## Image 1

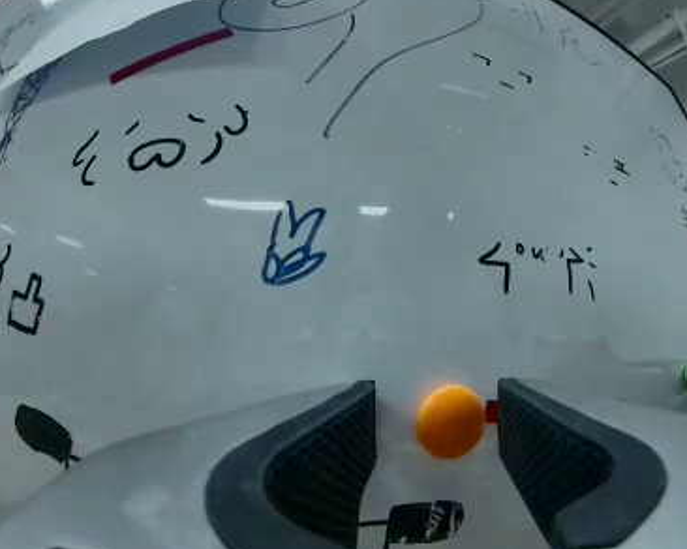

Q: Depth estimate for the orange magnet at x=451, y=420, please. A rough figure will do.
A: 10 cm.
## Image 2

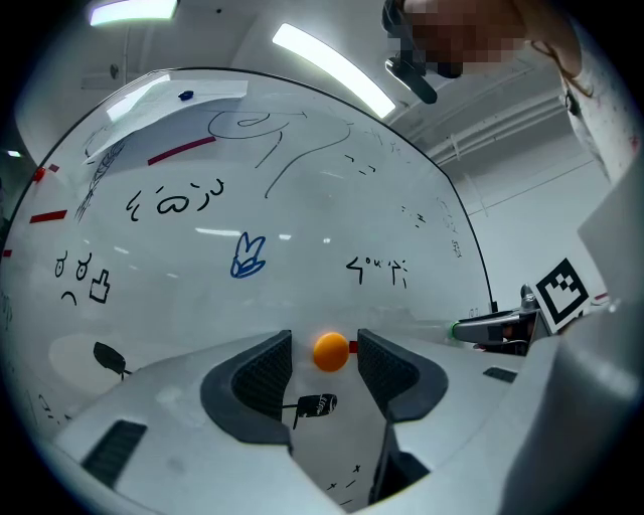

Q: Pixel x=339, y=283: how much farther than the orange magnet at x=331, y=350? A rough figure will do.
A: 3 cm.
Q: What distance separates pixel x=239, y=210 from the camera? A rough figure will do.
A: 12 cm.
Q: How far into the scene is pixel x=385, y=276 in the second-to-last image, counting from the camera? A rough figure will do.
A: 12 cm.
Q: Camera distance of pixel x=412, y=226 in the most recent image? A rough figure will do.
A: 22 cm.
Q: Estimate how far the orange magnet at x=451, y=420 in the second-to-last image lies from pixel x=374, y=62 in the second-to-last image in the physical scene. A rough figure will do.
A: 21 cm.
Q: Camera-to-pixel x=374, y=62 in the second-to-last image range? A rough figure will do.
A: 16 cm.
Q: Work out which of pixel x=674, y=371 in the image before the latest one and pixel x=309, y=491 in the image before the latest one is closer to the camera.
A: Pixel x=309, y=491 in the image before the latest one.
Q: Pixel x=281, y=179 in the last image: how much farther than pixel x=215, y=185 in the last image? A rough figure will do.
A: 3 cm.
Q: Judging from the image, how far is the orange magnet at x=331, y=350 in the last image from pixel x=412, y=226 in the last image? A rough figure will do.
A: 21 cm.
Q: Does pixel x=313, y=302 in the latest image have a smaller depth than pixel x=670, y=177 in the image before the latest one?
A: Yes.
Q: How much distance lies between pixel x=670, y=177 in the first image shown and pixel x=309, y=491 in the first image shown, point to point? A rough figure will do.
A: 44 cm.
